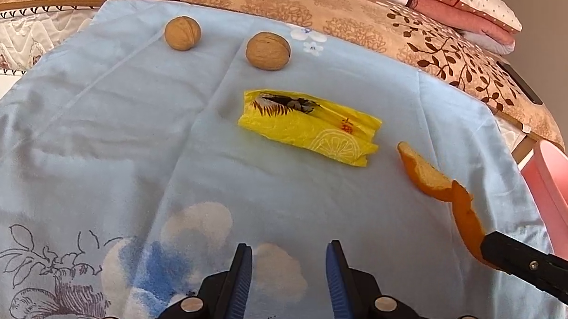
> Looking at the crumpled yellow wrapper at (311, 132), how wide is it? Use millimeters.
35 mm
> What size is the crumpled yellow wrapper at (311, 132) along its longest edge? Use millimeters.
92 mm
> What is the distance between the camera and the crumpled yellow wrapper at (311, 132)? Use millimeters.
175 mm
> Give me the depth of the pale blue cloth at (100, 149). Use millimeters.
147 mm
